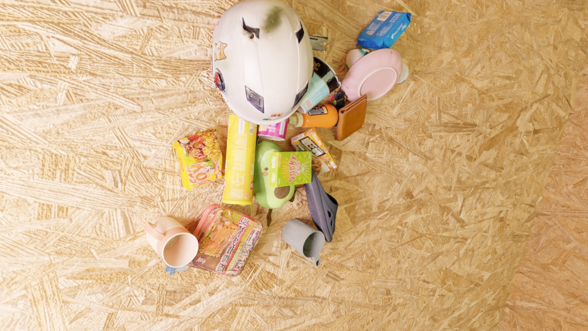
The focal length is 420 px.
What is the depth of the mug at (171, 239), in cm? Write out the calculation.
Opposite edges: (155, 219), (190, 262)
Actual size across the view ~ 12.4 cm
Size in pixels = sqrt((190 - 155)**2 + (262 - 219)**2) = 55 px
Depth = focal length * actual size / size in pixels = 420 * 12.4 / 55 = 94.7 cm
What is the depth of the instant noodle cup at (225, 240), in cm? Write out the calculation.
Opposite edges: (235, 210), (211, 271)
Actual size across the view ~ 16.4 cm
Size in pixels = sqrt((235 - 211)**2 + (271 - 210)**2) = 66 px
Depth = focal length * actual size / size in pixels = 420 * 16.4 / 66 = 104.4 cm
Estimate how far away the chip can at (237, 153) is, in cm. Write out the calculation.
Opposite edges: (242, 118), (235, 204)
Actual size across the view ~ 20.3 cm
Size in pixels = sqrt((242 - 235)**2 + (204 - 118)**2) = 86 px
Depth = focal length * actual size / size in pixels = 420 * 20.3 / 86 = 99.1 cm
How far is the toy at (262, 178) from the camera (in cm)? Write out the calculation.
Opposite edges: (262, 140), (267, 225)
Actual size across the view ~ 22.2 cm
Size in pixels = sqrt((267 - 262)**2 + (225 - 140)**2) = 85 px
Depth = focal length * actual size / size in pixels = 420 * 22.2 / 85 = 109.7 cm
